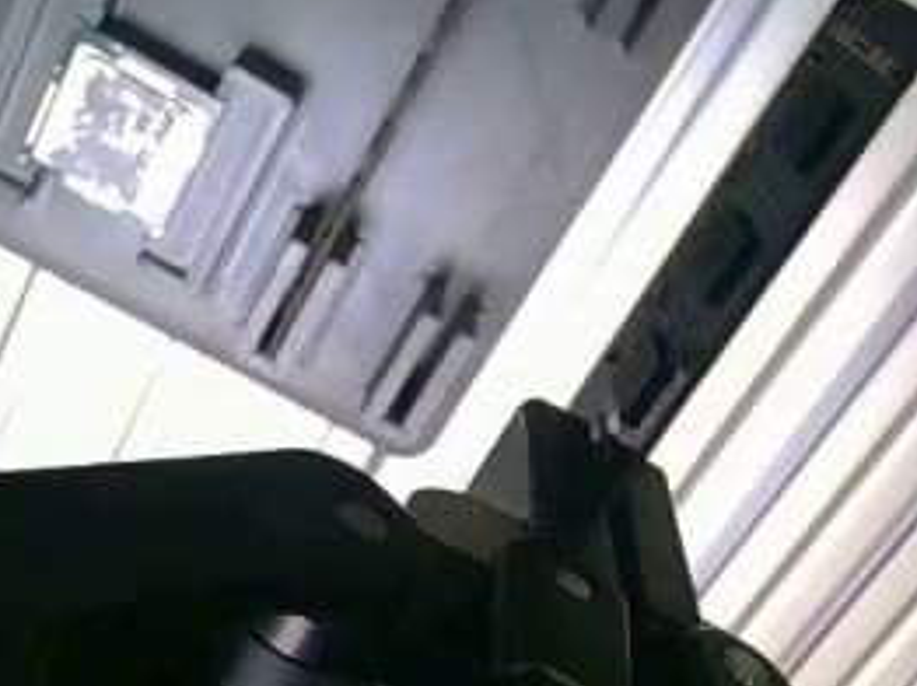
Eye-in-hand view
Measured side to side, is the square silver processor chip near [120, 127] larger than 8 centimetres?
no
